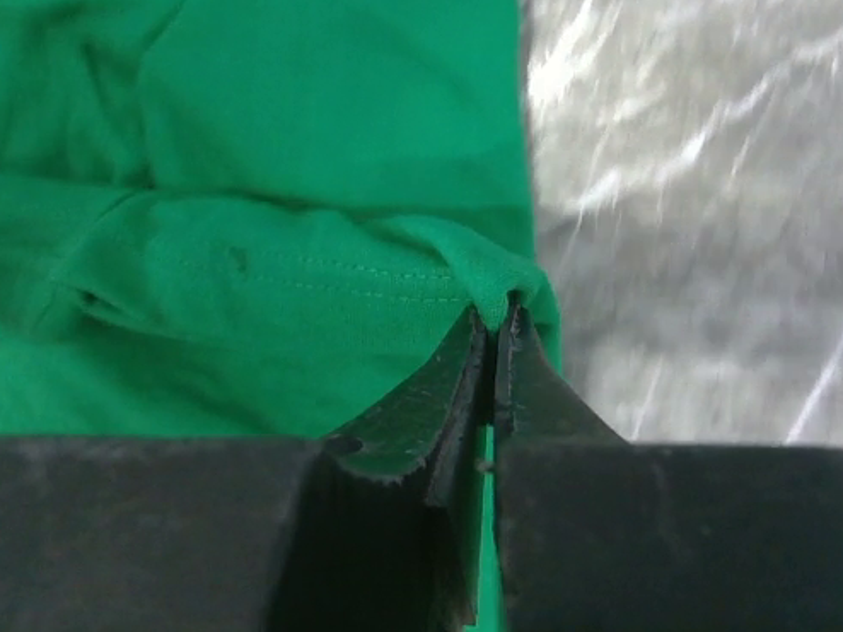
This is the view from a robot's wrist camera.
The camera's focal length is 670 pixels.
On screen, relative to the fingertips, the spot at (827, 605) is lower.
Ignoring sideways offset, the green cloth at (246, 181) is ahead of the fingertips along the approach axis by 2.0 inches.
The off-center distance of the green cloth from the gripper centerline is 2.9 inches left.
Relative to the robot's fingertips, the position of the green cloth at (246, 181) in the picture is higher.
